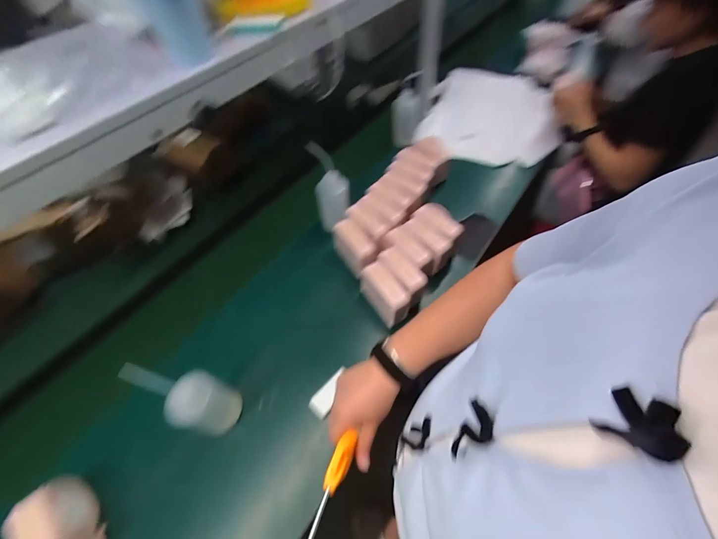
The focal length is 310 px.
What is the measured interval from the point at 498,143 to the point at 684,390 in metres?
1.176

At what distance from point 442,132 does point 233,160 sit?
82.0 cm

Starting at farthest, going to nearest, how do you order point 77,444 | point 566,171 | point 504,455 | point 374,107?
1. point 374,107
2. point 566,171
3. point 77,444
4. point 504,455

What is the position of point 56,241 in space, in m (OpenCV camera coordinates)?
(-0.761, -0.072, 0.782)

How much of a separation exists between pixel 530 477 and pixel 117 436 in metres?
1.029

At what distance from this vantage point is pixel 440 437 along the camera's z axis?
29.3cm

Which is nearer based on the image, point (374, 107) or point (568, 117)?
point (568, 117)

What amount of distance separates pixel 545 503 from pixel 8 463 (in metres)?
1.061

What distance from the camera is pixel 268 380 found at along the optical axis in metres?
0.664

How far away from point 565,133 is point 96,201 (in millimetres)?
1387

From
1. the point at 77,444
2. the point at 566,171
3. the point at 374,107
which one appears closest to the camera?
the point at 77,444

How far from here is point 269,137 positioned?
115.7 cm

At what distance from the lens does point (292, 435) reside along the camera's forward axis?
0.639m

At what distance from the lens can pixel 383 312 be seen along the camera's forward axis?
68.9 centimetres

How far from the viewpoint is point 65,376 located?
2.557 ft

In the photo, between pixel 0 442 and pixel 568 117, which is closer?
pixel 0 442

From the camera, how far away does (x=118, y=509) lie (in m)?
0.533

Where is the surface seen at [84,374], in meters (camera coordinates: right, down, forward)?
(-0.707, 0.270, 0.803)

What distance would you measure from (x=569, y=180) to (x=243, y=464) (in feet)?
3.799

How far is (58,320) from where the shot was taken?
0.841 m

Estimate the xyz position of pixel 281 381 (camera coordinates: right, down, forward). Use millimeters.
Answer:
(-167, 239, 667)

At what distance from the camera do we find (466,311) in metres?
0.399
